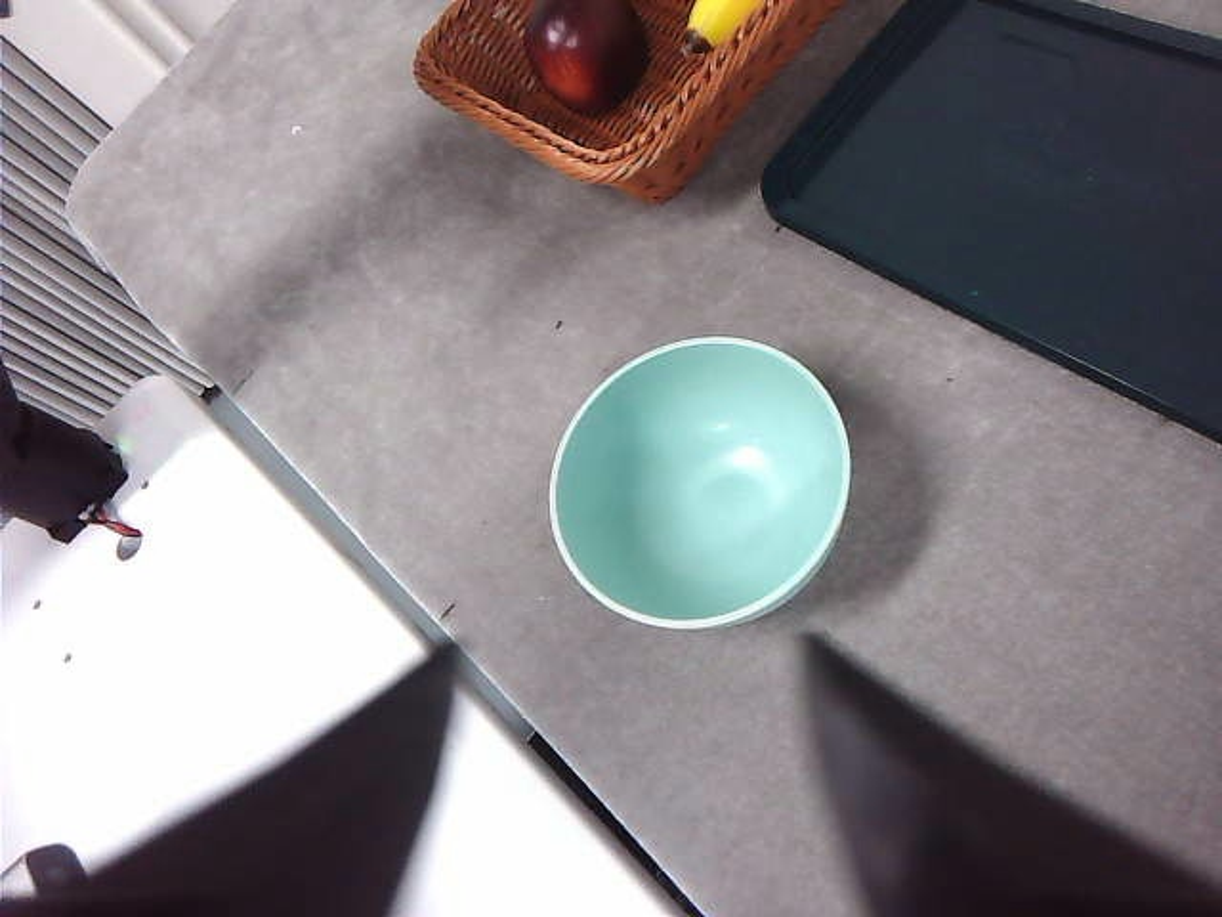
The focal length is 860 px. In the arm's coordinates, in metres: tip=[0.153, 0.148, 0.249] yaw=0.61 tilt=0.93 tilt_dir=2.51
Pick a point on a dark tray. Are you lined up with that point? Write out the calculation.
Dark tray: pixel (1012, 157)
Where the gripper would land if it went straight down: (873, 819)
Gap right in the image ≈ 0.097 m
Gap up in the image ≈ 0.273 m
Image right, in the arm's axes = (cos(yaw), sin(yaw)) = (cos(0.61), sin(0.61)) = (0.820, 0.573)
Image up, in the arm's axes = (-sin(yaw), cos(yaw)) = (-0.573, 0.820)
Move = gap right × image right + gap up × image up = 0.097 × (0.820, 0.573) + 0.273 × (-0.573, 0.820) = (-0.077, 0.279) m
New position = tip + move = (0.153, 0.148) + (-0.077, 0.279) = (0.076, 0.427) m
Distance to move = √((-0.077)² + 0.279²) = 0.289 m
Lined up (within 0.02 m)? 0.289 ≥ 0.02, so no
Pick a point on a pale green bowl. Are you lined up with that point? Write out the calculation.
Pale green bowl: pixel (701, 467)
Where the gripper would land if it went straight down: (873, 819)
Gap right in the image ≈ -0.055 m
Gap up in the image ≈ 0.145 m
Image right, in the arm's axes = (cos(yaw), sin(yaw)) = (cos(0.61), sin(0.61)) = (0.820, 0.573)
Image up, in the arm's axes = (-sin(yaw), cos(yaw)) = (-0.573, 0.820)
Move = gap right × image right + gap up × image up = -0.055 × (0.820, 0.573) + 0.145 × (-0.573, 0.820) = (-0.128, 0.087) m
New position = tip + move = (0.153, 0.148) + (-0.128, 0.087) = (0.025, 0.235) m
Distance to move = √((-0.128)² + 0.087²) = 0.155 m
Lined up (within 0.02 m)? 0.155 ≥ 0.02, so no
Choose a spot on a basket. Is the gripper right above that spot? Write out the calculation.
Basket: pixel (642, 148)
Where the gripper would land if it went straight down: (873, 819)
Gap right in the image ≈ -0.060 m
Gap up in the image ≈ 0.281 m
Image right, in the arm's axes = (cos(yaw), sin(yaw)) = (cos(0.61), sin(0.61)) = (0.820, 0.573)
Image up, in the arm's axes = (-sin(yaw), cos(yaw)) = (-0.573, 0.820)
Move = gap right × image right + gap up × image up = -0.060 × (0.820, 0.573) + 0.281 × (-0.573, 0.820) = (-0.210, 0.196) m
New position = tip + move = (0.153, 0.148) + (-0.210, 0.196) = (-0.057, 0.344) m
Distance to move = √((-0.210)² + 0.196²) = 0.287 m
Lined up (within 0.02 m)? 0.287 ≥ 0.02, so no
